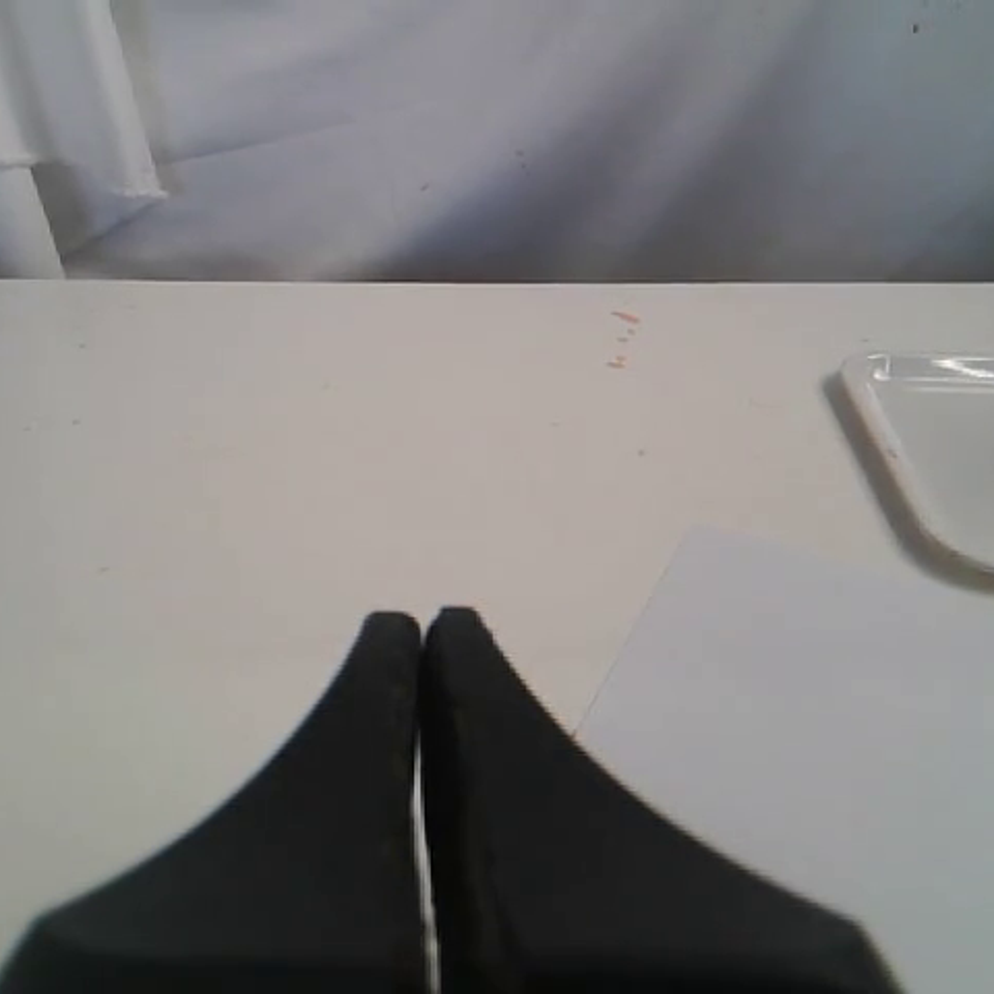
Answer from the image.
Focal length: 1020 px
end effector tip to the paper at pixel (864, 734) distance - 11.1in
